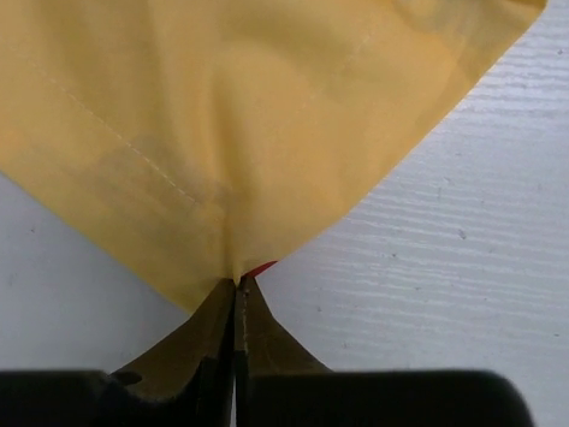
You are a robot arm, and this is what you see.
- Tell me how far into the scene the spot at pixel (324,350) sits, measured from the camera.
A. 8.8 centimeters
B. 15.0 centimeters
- B. 15.0 centimeters
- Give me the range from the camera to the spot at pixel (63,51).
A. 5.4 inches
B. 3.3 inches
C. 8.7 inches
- A. 5.4 inches
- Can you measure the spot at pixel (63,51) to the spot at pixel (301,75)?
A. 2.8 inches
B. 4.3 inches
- A. 2.8 inches
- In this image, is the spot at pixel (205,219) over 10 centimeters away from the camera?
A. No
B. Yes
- B. Yes
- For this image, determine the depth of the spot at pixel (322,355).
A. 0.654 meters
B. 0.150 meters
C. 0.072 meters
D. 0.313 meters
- B. 0.150 meters
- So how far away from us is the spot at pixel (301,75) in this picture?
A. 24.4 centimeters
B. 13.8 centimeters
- B. 13.8 centimeters
